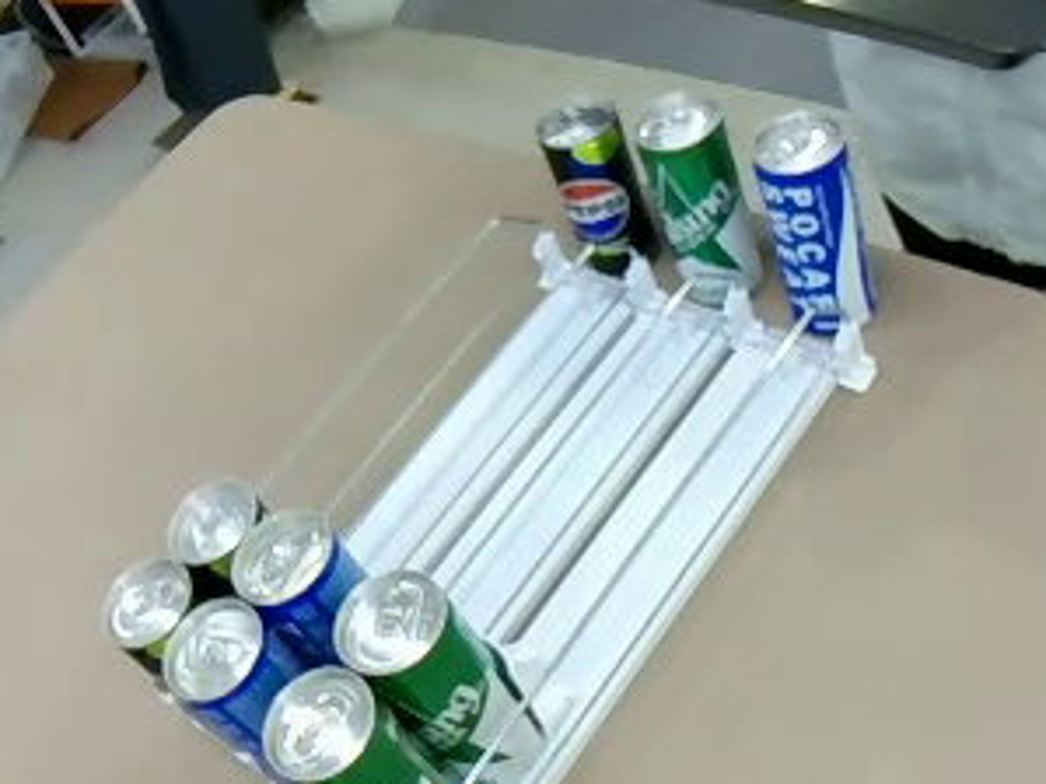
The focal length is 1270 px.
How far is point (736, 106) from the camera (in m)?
2.29
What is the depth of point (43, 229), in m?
2.77
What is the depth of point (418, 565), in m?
0.72
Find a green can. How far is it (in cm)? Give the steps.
Position in the image: (400, 631)
Endpoints: (403, 715), (482, 642)
Size in pixels = √((482 − 403)² + (715 − 642)²) = 108 px
Actual size ≈ 4.8 cm
Depth = focal length × actual size ÷ size in pixels = 1270 × 4.8 ÷ 108 = 56.4 cm
